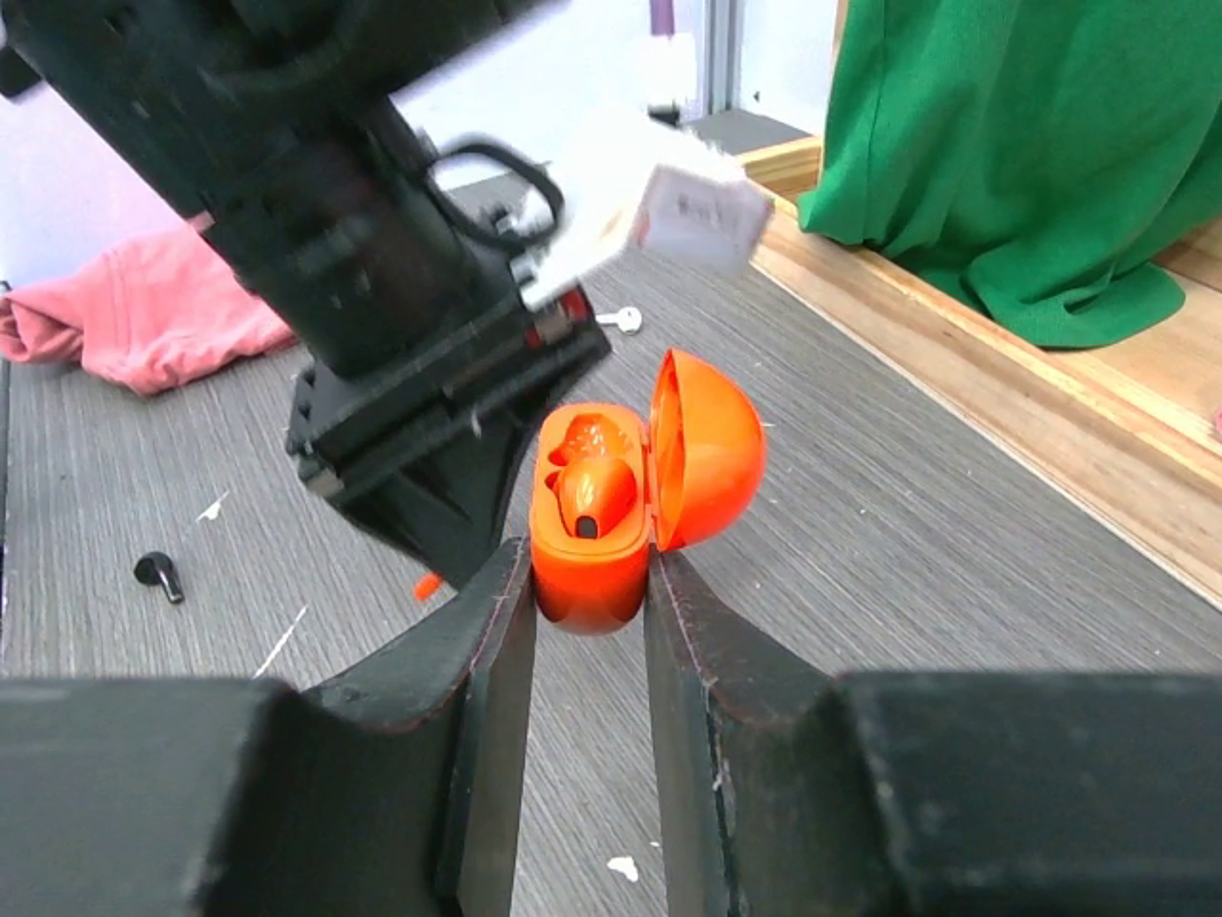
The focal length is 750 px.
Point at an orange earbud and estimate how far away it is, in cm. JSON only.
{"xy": [596, 488], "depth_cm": 12.2}
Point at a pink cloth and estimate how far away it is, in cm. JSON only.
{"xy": [155, 314], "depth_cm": 49.8}
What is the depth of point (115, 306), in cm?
49.5
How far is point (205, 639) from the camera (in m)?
0.33
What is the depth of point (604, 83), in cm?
77.1
